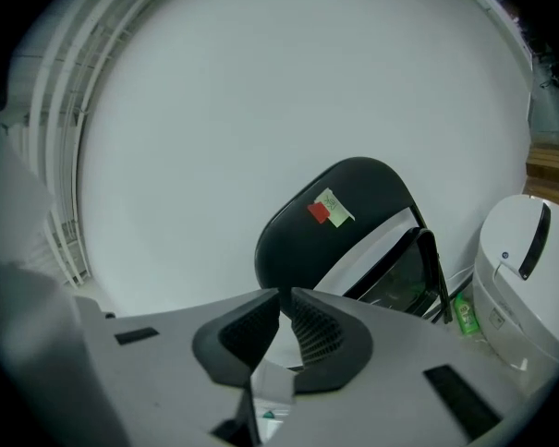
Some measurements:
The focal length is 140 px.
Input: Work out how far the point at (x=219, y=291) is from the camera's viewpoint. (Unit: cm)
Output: around 56.2 centimeters
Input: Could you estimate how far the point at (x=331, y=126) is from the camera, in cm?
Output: around 31.8 centimeters
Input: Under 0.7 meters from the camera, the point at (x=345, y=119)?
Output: yes
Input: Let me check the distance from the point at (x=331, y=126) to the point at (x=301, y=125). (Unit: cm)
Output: around 8.1 centimeters
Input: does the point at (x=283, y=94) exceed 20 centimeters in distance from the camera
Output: yes
